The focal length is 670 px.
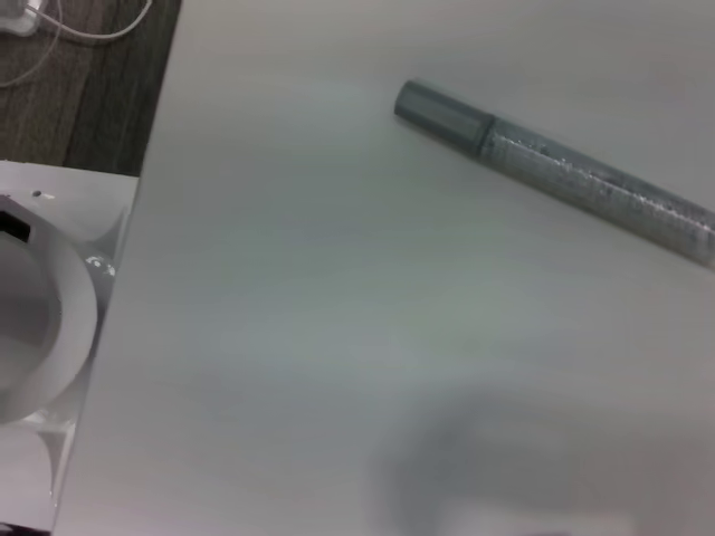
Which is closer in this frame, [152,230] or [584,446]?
[584,446]

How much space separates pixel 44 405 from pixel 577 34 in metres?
0.581

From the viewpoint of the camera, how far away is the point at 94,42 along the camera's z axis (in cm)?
121.3

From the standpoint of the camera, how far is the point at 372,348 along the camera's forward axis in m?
0.218

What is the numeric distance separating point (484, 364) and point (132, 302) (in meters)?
0.118

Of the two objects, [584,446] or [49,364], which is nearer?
[584,446]

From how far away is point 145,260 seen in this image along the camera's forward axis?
23.1cm

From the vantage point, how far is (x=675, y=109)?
0.232m

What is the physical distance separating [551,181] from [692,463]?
0.096 metres

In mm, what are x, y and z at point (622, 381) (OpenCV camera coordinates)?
(79, 34, 211)

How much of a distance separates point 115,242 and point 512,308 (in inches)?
25.04

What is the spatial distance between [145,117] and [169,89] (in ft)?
3.258

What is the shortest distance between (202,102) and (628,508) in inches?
7.61

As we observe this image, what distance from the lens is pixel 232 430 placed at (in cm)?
21.5

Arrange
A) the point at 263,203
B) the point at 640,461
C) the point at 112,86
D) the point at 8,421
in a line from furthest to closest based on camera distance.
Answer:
1. the point at 112,86
2. the point at 8,421
3. the point at 263,203
4. the point at 640,461

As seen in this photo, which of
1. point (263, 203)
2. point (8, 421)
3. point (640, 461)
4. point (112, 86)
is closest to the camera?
point (640, 461)

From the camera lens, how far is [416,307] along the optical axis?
0.723ft

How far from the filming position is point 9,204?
0.605 meters

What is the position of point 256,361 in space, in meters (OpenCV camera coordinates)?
(-0.035, 0.030, 0.219)

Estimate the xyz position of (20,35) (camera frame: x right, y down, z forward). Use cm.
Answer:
(-61.9, -42.2, 122.6)

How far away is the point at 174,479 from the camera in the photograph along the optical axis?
0.696 ft

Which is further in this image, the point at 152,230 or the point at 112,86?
the point at 112,86

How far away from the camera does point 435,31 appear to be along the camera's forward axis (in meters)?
0.245
